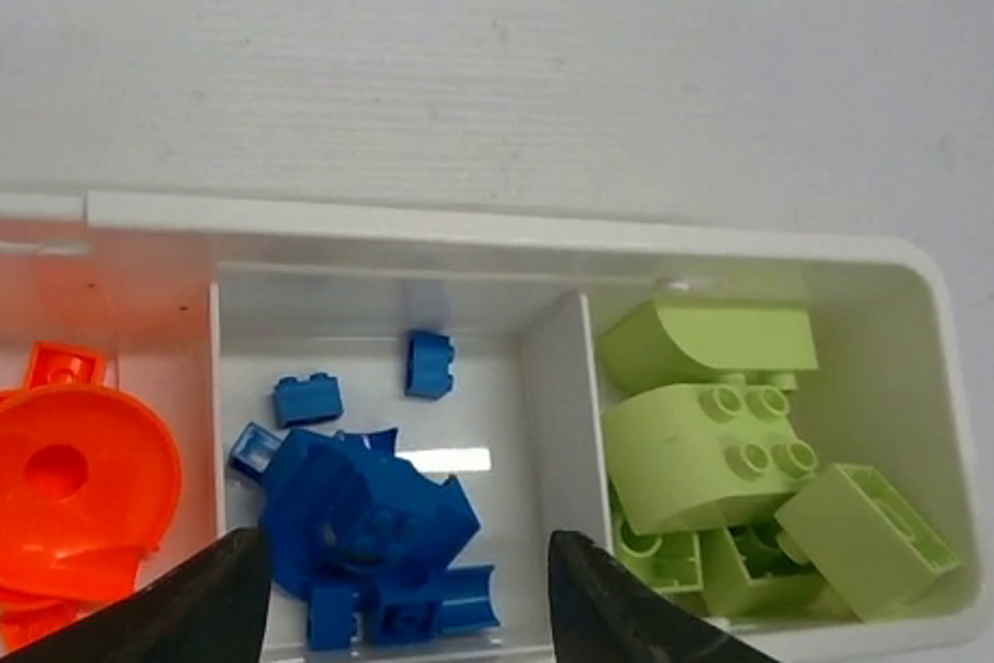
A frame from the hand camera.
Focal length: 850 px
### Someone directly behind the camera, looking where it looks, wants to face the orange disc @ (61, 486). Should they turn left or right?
Left

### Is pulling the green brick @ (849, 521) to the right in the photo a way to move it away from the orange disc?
Yes

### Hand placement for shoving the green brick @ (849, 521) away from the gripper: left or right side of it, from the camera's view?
Left

